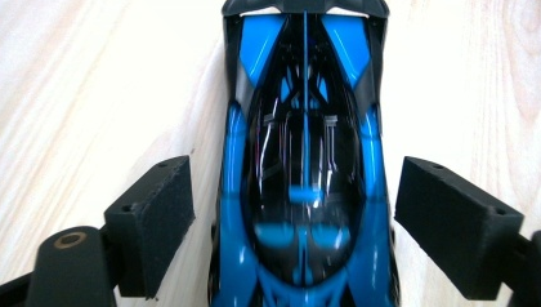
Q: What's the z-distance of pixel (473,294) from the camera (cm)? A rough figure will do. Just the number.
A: 7
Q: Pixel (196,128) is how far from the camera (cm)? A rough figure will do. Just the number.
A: 14
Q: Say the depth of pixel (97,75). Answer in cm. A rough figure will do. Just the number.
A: 15
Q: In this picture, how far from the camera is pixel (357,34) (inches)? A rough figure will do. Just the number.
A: 5
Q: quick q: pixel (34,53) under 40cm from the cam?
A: Yes
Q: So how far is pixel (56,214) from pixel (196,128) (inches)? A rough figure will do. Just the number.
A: 3
